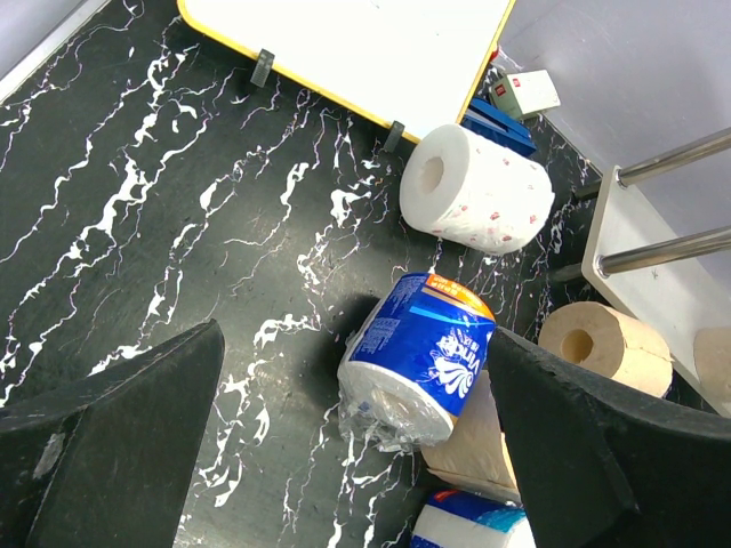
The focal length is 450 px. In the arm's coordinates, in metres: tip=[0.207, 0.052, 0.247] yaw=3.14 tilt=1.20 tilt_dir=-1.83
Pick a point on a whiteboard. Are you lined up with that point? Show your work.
Whiteboard: pixel (343, 45)
Spot straight below the gripper: (188, 366)
Gap right in the picture: about 0.098 m
Gap up in the picture: about 0.296 m
Picture right, in the arm's axes = (cos(yaw), sin(yaw)) = (cos(3.14), sin(3.14)) = (-1.000, 0.002)
Picture up, in the arm's axes = (-sin(yaw), cos(yaw)) = (-0.002, -1.000)
Move = gap right * picture right + gap up * picture up = 0.098 * (-1.000, 0.002) + 0.296 * (-0.002, -1.000) = (-0.099, -0.296) m
New position = tip + move = (0.207, 0.052) + (-0.099, -0.296) = (0.108, -0.244) m
Length of the move = sqrt((-0.099)^2 + (-0.296)^2) = 0.312 m
Lined up (within 0.02 m)? 0.312 >= 0.02, so no
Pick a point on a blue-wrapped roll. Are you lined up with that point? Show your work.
Blue-wrapped roll: pixel (417, 363)
Spot straight below the gripper: (188, 366)
Gap right in the picture: about 0.142 m
Gap up in the picture: about 0.002 m
Picture right, in the arm's axes = (cos(yaw), sin(yaw)) = (cos(3.14), sin(3.14)) = (-1.000, 0.002)
Picture up, in the arm's axes = (-sin(yaw), cos(yaw)) = (-0.002, -1.000)
Move = gap right * picture right + gap up * picture up = 0.142 * (-1.000, 0.002) + 0.002 * (-0.002, -1.000) = (-0.142, -0.002) m
New position = tip + move = (0.207, 0.052) + (-0.142, -0.002) = (0.065, 0.050) m
Length of the move = sqrt((-0.142)^2 + (-0.002)^2) = 0.142 m
Lined up (within 0.02 m)? 0.142 >= 0.02, so no
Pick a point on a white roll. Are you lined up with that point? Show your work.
White roll: pixel (478, 188)
Spot straight below the gripper: (188, 366)
Gap right in the picture: about 0.215 m
Gap up in the picture: about 0.161 m
Picture right, in the arm's axes = (cos(yaw), sin(yaw)) = (cos(3.14), sin(3.14)) = (-1.000, 0.002)
Picture up, in the arm's axes = (-sin(yaw), cos(yaw)) = (-0.002, -1.000)
Move = gap right * picture right + gap up * picture up = 0.215 * (-1.000, 0.002) + 0.161 * (-0.002, -1.000) = (-0.215, -0.161) m
New position = tip + move = (0.207, 0.052) + (-0.215, -0.161) = (-0.008, -0.109) m
Length of the move = sqrt((-0.215)^2 + (-0.161)^2) = 0.269 m
Lined up (within 0.02 m)? 0.269 >= 0.02, so no
